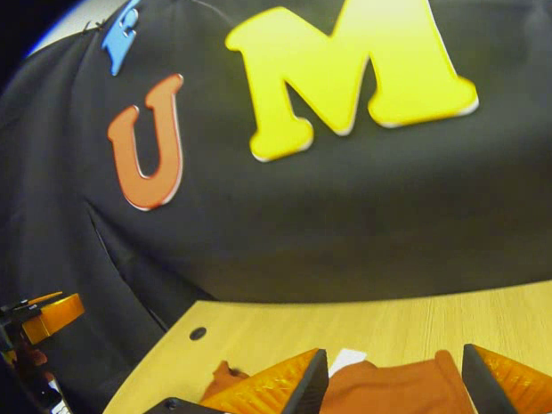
camera distance difference the spot at (547, 312) vs the spot at (547, 78): 35 millimeters
measured depth of the wooden table at (533, 327): 255 millimeters
range to the spot at (509, 67): 255 millimeters
depth to the spot at (486, 369): 78 millimeters
sensor-to-spot at (231, 231) distance: 583 millimeters
depth reading for the spot at (363, 354): 389 millimeters
the spot at (378, 393) depth (from camera): 287 millimeters
